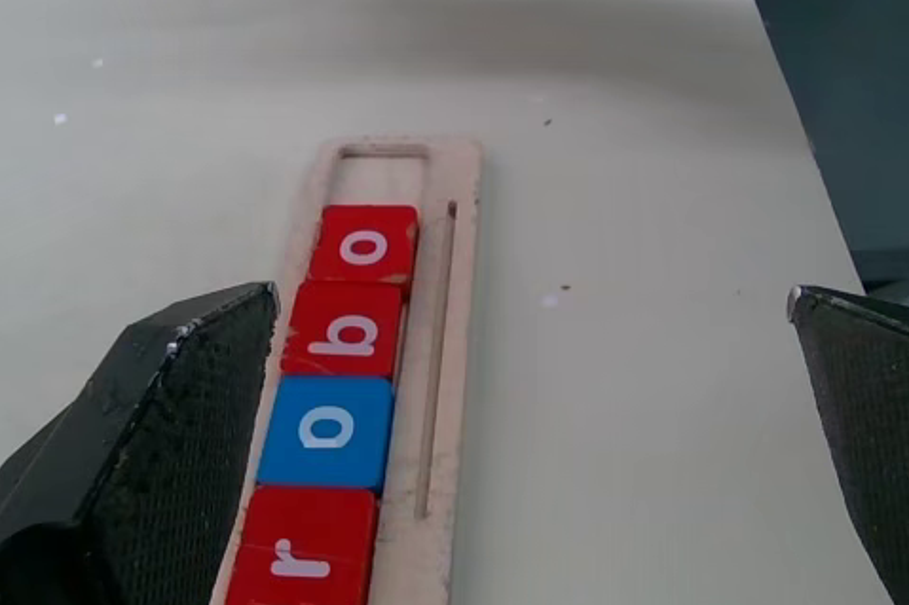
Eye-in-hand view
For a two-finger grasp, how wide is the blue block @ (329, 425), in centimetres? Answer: The blue block @ (329, 425): about 3.2 cm.
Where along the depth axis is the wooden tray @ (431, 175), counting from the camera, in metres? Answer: About 0.254 m from the camera.
